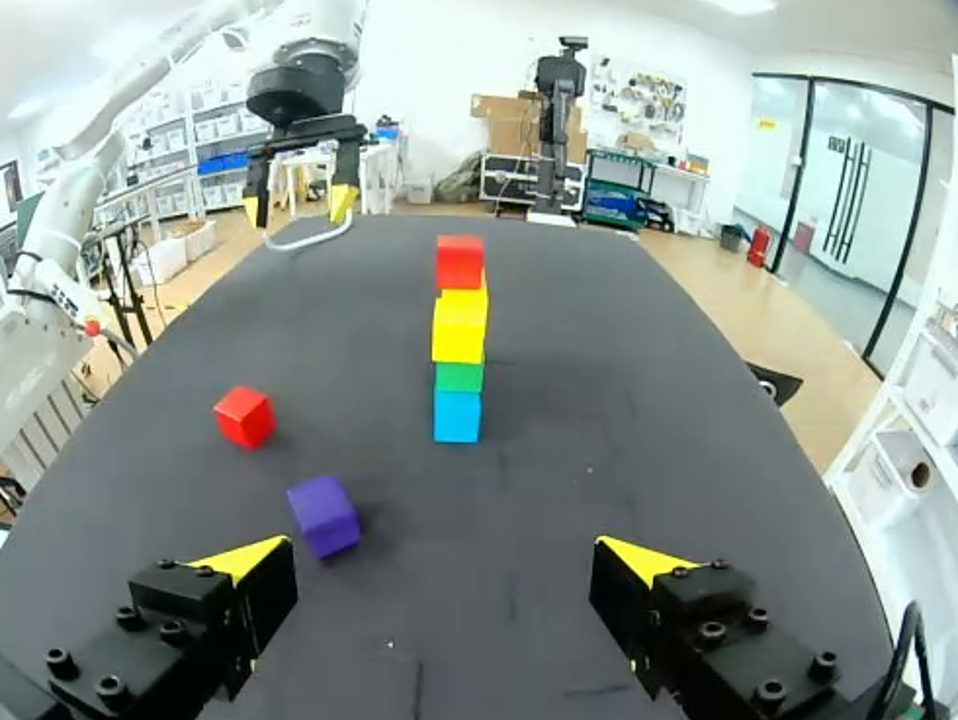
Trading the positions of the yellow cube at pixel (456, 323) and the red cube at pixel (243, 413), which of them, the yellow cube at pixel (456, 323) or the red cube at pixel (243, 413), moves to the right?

the red cube

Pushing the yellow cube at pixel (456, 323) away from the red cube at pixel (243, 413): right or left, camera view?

right

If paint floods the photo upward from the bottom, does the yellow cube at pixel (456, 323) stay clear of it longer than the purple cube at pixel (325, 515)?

yes

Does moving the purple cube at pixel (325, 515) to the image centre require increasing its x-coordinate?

yes

